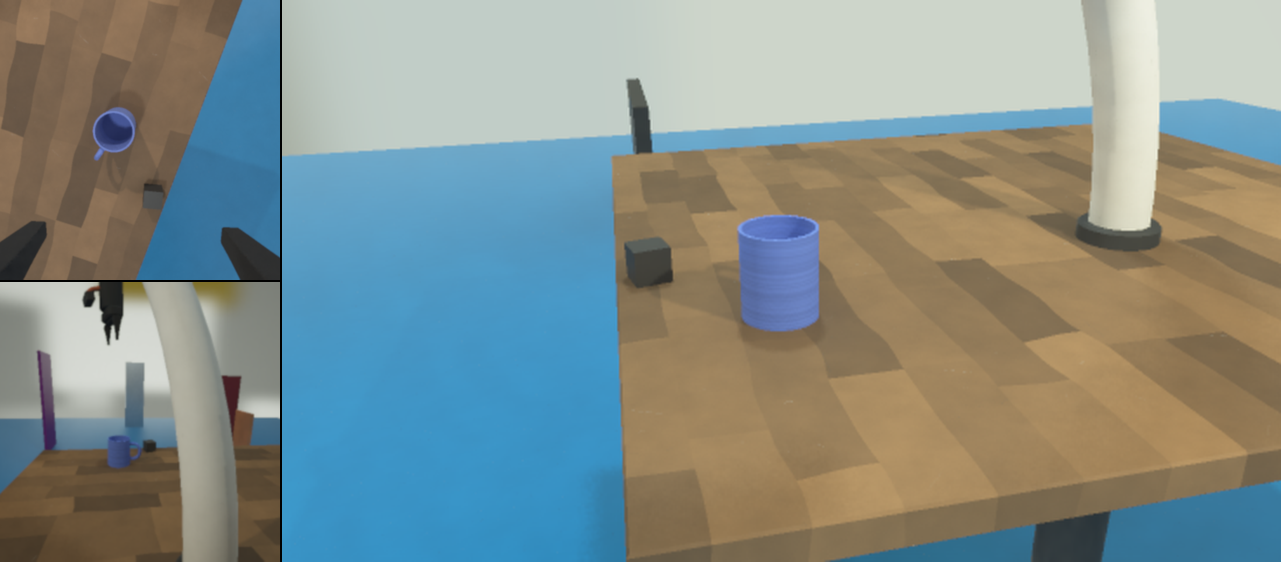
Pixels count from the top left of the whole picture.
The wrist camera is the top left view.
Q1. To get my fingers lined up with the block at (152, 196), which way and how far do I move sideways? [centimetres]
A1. 4.0 cm to the right.

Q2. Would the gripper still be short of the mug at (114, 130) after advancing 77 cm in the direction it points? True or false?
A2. False.

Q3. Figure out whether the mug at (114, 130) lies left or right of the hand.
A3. Left.

